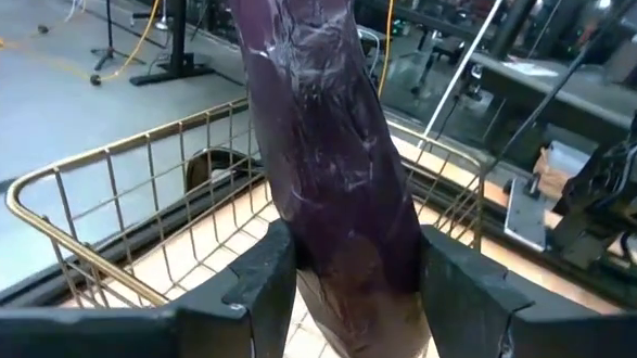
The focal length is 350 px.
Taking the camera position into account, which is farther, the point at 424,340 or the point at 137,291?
the point at 137,291

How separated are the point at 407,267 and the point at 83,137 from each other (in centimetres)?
209.1

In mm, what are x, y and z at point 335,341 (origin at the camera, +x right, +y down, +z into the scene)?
(5, 48, 103)

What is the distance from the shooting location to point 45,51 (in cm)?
247.8

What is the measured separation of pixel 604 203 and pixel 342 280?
40.5 centimetres

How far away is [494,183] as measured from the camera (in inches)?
22.00

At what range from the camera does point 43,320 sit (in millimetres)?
36

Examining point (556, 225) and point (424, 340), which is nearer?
point (424, 340)

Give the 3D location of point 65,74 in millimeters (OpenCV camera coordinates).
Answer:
(-1630, -676, 2283)

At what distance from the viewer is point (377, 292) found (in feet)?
0.302

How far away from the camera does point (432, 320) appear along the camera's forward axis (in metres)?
0.090

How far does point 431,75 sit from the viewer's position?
325.4 centimetres

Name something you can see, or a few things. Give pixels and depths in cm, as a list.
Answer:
- long purple eggplant (330,165): 8.6 cm

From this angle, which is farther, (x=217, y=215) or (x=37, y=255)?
(x=37, y=255)

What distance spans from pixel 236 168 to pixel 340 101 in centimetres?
32.6

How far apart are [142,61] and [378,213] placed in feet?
10.284

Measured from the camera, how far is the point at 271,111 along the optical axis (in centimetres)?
8.8

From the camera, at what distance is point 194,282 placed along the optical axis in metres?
0.286
